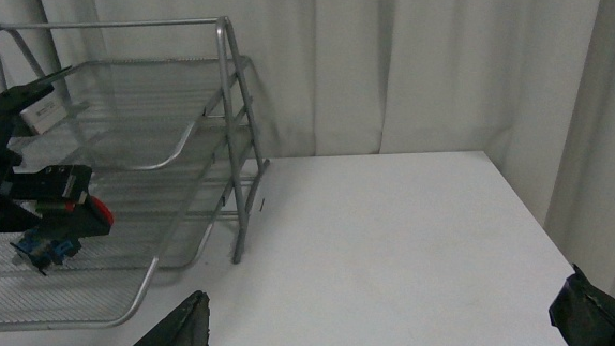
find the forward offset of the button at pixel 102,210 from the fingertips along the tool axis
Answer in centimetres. 22.5
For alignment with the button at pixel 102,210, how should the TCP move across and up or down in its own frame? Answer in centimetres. left by 20.0, down by 11.8
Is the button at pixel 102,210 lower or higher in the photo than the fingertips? higher
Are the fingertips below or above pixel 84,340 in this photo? above
